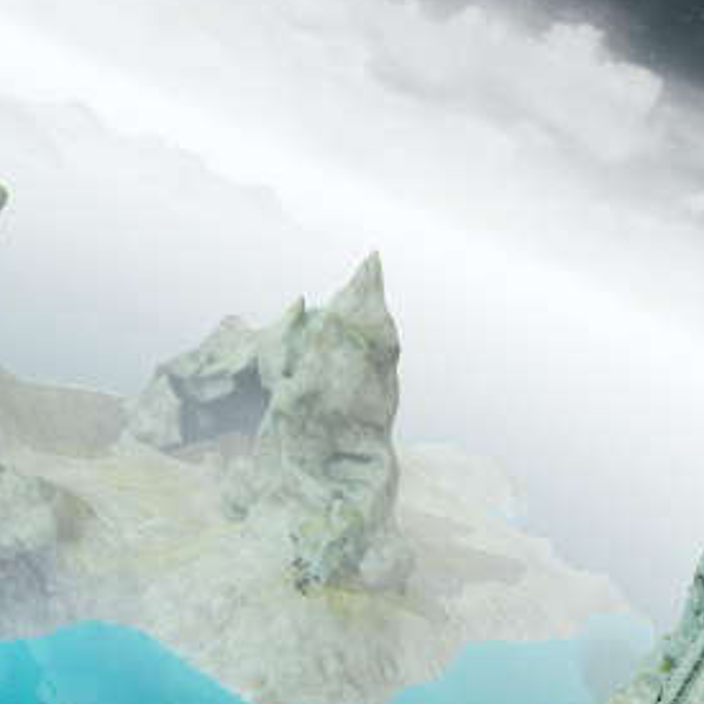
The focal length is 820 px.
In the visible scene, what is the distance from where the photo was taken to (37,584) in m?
62.5

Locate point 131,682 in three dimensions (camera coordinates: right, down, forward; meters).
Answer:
(-17.08, 26.09, 62.06)

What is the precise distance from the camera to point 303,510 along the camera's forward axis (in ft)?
249

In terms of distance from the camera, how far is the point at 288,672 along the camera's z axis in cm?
6422

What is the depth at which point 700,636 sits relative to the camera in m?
40.1

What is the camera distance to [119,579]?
2657 inches

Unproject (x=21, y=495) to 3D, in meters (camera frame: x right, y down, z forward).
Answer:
(-26.90, 12.24, 67.21)

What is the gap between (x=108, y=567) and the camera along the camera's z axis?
68.5m

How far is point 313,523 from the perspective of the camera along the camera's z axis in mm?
74862

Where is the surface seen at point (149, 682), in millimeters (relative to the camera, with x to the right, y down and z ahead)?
(-15846, 26358, 62638)

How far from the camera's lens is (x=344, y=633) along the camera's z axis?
69519mm

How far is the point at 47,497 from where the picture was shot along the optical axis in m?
69.2
